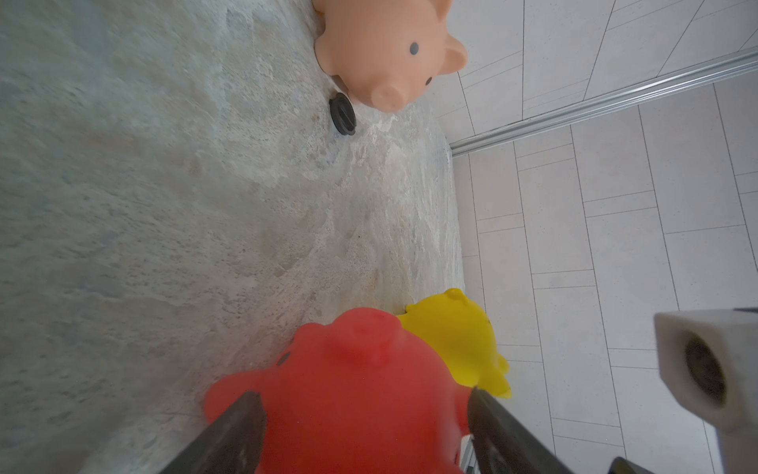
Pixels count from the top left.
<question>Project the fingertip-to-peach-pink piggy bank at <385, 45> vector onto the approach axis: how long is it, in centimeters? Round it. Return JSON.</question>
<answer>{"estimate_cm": 17}</answer>
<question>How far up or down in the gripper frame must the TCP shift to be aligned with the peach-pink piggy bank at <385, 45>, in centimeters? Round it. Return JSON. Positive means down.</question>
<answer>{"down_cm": -13}</answer>
